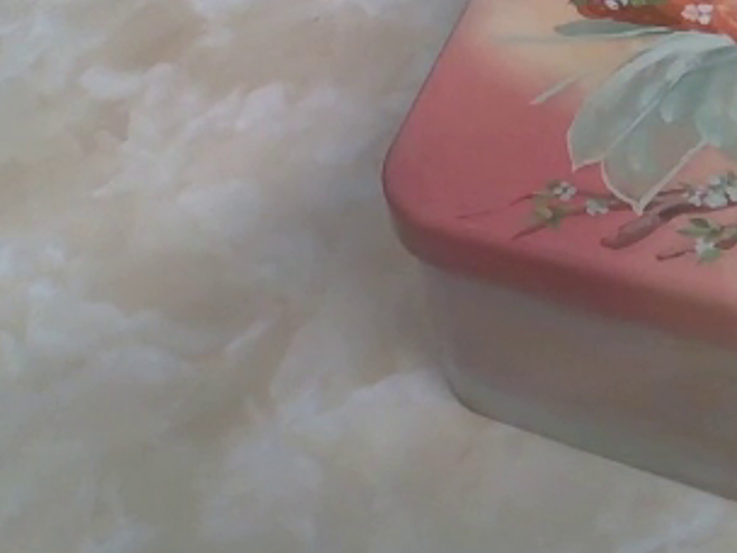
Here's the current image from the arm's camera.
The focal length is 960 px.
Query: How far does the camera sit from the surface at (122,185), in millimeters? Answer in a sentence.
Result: The surface at (122,185) sits 301 mm from the camera.
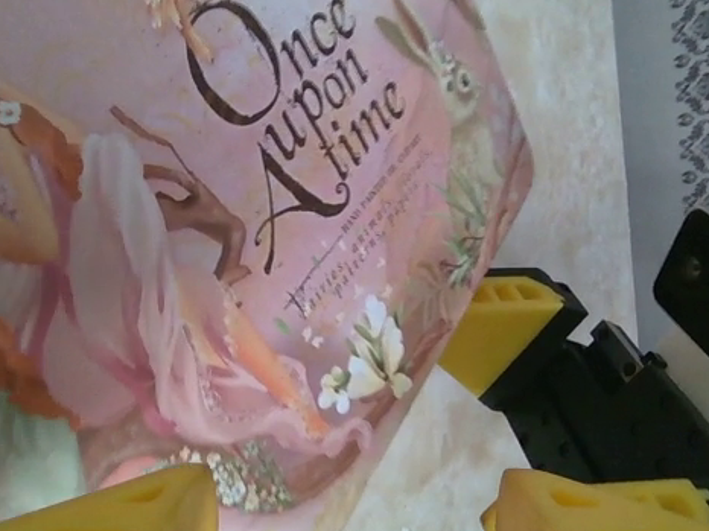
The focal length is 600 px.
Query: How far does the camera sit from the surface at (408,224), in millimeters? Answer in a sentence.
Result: The surface at (408,224) sits 184 mm from the camera.
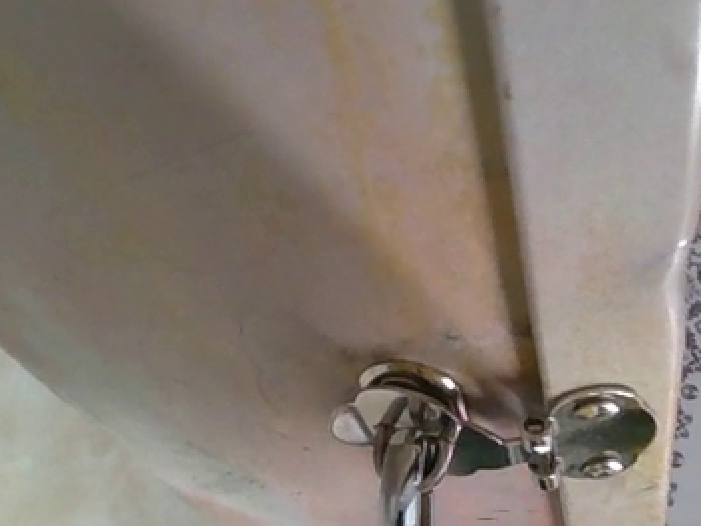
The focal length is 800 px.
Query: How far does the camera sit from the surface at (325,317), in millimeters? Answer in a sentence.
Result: The surface at (325,317) sits 85 mm from the camera.
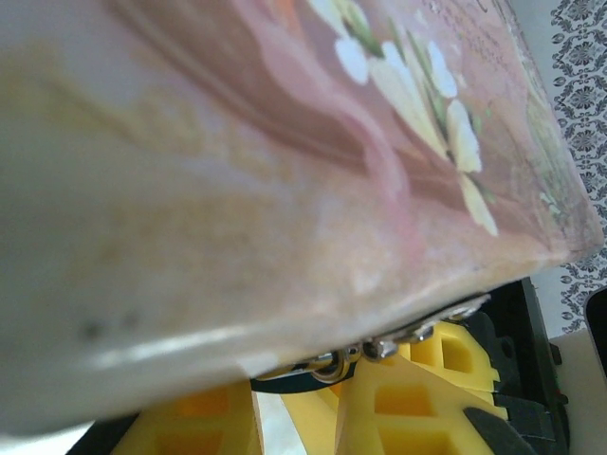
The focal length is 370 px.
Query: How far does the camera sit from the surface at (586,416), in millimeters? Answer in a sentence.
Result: The surface at (586,416) sits 125 mm from the camera.
